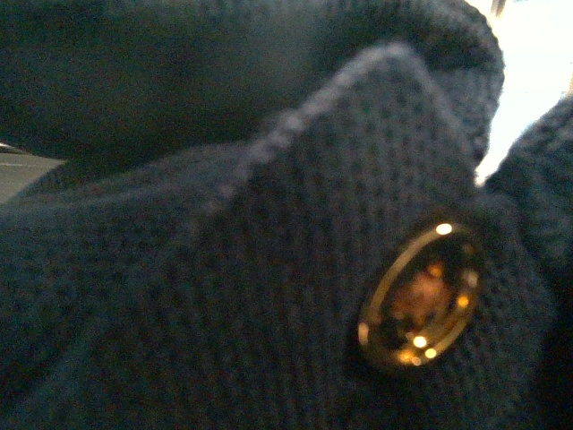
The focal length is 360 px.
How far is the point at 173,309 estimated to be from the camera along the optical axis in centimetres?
5.1

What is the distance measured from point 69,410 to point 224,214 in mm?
34

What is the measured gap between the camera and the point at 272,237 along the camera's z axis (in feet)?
0.176

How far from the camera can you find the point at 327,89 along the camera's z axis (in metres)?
0.054

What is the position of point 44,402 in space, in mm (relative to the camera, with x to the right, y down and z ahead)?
(-33, 25, 49)

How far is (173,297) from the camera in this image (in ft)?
0.168

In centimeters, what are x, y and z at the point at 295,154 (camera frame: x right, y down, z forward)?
(0.1, -1.0, 5.3)

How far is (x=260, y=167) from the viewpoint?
0.053 metres

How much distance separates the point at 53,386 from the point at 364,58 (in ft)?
0.217

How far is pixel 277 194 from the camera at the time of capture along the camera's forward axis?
5.3 centimetres

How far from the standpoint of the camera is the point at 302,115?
0.053m

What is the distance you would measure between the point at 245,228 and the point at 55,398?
3.5 cm

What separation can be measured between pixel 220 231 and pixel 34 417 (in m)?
0.036

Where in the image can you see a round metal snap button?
(419, 296)

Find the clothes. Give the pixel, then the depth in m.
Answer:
[224,269], 0.052 m

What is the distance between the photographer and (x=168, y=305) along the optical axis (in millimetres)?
51
